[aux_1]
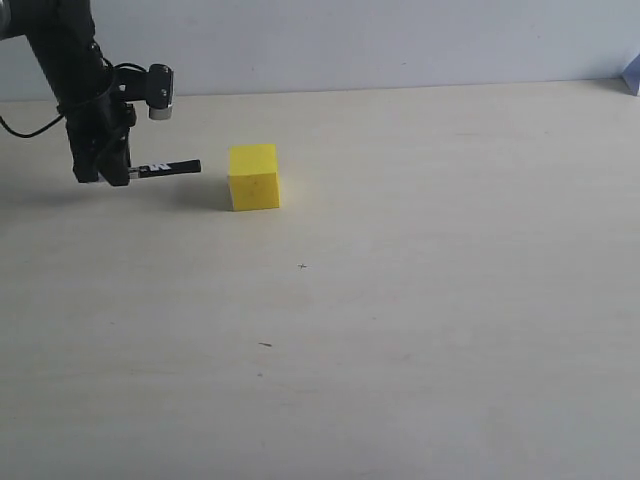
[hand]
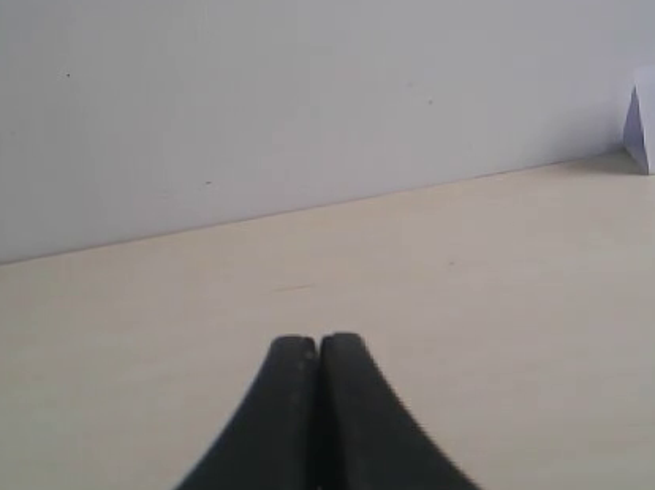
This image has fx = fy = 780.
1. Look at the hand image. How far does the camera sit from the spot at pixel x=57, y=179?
67.1 cm
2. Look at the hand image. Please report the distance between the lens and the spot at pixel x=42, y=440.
45.2 cm
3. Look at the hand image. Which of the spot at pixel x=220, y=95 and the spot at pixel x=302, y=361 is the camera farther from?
the spot at pixel x=220, y=95
